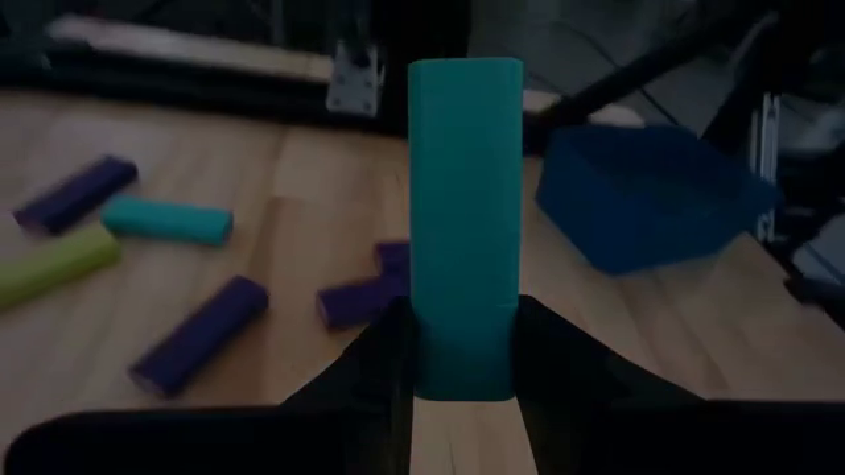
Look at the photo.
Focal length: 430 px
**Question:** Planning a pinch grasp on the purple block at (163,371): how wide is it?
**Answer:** Approx. 0.024 m

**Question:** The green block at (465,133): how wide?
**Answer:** Approx. 0.023 m

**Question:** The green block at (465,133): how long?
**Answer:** Approx. 0.073 m

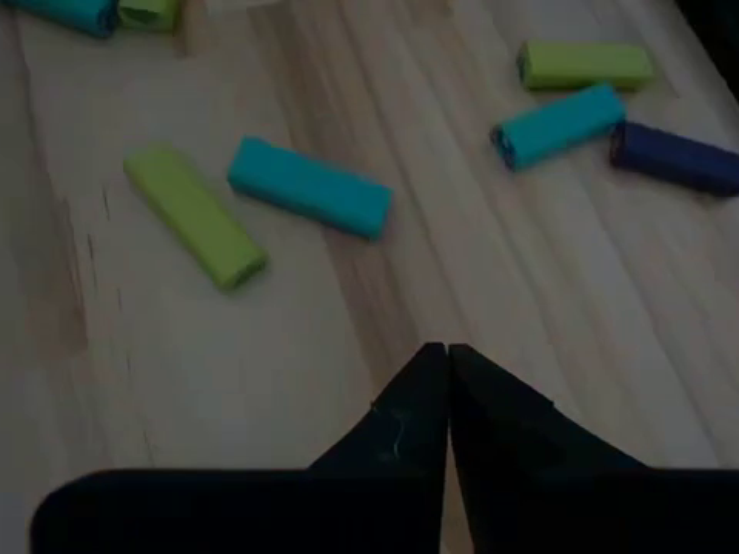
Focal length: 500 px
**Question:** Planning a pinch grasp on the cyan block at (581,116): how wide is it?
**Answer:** Approx. 0.025 m

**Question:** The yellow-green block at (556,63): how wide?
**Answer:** Approx. 0.025 m

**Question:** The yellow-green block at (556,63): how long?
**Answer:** Approx. 0.081 m

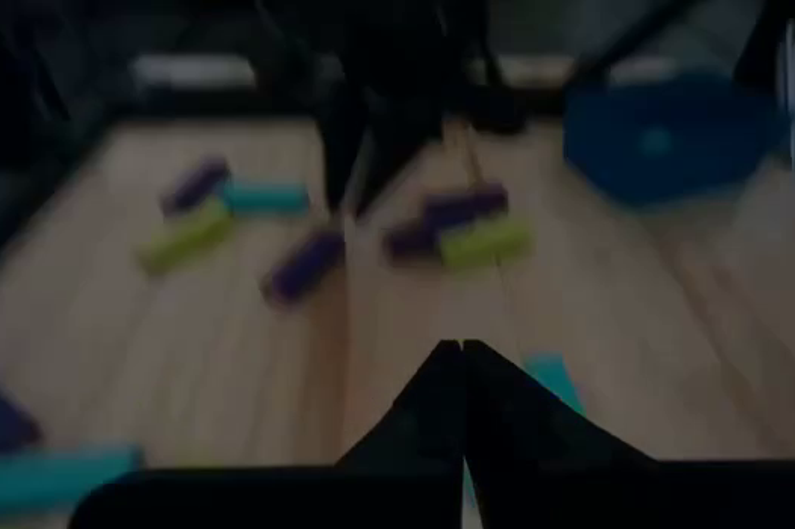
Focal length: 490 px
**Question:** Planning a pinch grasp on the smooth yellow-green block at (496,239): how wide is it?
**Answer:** Approx. 0.034 m

